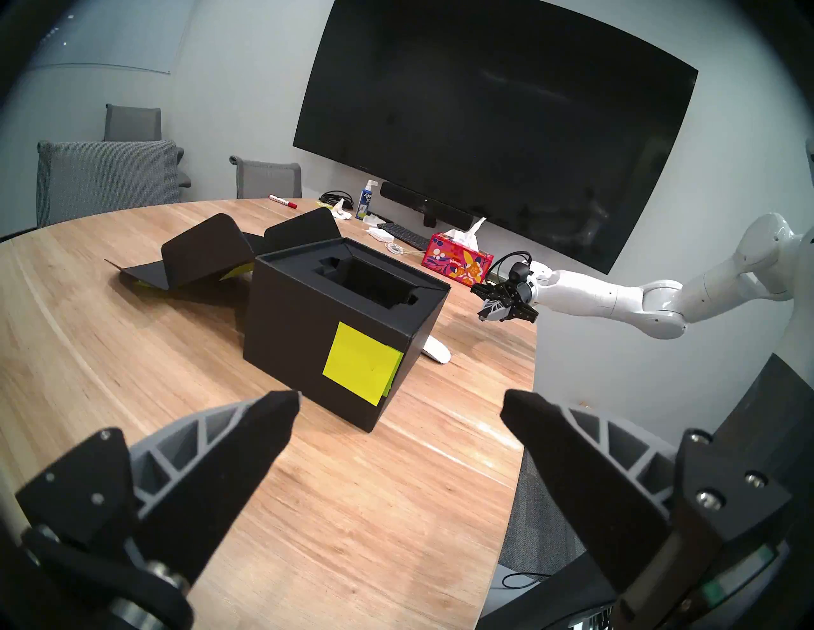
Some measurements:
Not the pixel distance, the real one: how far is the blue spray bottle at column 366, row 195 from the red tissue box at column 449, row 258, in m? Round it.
0.60
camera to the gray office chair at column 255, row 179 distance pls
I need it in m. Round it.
1.20
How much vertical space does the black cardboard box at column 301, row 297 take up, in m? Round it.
0.16
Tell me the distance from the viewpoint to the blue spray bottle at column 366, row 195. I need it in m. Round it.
1.42
